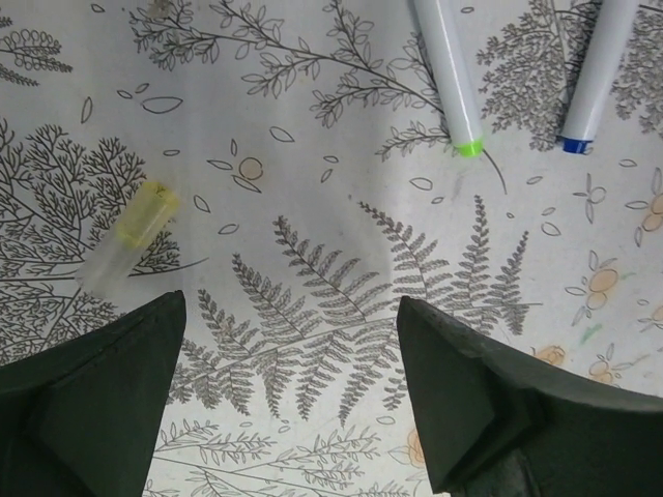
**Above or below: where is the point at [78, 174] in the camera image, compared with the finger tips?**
The point at [78, 174] appears above the finger tips in the camera image.

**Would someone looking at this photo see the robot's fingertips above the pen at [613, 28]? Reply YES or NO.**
NO.

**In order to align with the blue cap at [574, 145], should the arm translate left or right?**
The answer is right.

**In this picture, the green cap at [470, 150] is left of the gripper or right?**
Right.

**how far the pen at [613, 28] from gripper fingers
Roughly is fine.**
The fingertips are 13 cm from the pen at [613, 28].

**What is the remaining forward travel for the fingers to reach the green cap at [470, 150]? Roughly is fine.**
Still 3 cm.

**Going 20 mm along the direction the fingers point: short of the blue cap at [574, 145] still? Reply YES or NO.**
YES

